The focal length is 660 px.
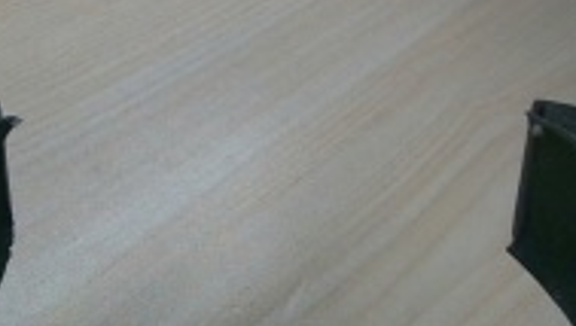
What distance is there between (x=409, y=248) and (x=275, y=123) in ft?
0.140

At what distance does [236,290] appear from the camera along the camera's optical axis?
0.137m

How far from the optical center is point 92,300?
126 millimetres

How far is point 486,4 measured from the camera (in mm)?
221

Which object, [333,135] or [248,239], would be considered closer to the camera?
[248,239]

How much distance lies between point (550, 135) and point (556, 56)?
0.135 meters

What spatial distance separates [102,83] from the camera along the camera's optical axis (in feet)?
0.510

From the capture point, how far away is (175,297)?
0.434 feet

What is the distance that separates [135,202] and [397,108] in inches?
3.04

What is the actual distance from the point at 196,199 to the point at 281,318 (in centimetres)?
3.1

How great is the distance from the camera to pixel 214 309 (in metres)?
0.134

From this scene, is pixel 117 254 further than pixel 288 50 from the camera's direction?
No

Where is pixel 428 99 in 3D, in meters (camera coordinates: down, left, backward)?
(-0.018, -0.038, -0.187)

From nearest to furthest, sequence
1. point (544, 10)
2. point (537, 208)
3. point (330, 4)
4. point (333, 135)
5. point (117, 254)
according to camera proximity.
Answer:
point (537, 208) → point (117, 254) → point (333, 135) → point (330, 4) → point (544, 10)

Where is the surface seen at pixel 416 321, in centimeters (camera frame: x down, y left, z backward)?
(3.3, -2.6, -14.6)

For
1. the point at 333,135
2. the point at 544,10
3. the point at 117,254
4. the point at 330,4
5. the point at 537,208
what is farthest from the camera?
the point at 544,10

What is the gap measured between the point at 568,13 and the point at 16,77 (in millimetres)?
182

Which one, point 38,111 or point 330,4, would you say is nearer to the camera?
point 38,111

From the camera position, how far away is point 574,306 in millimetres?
93

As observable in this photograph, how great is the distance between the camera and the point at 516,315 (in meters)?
0.155

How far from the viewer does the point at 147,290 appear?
0.131 metres

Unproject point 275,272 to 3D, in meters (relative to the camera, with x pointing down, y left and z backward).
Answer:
(0.023, 0.003, -0.142)
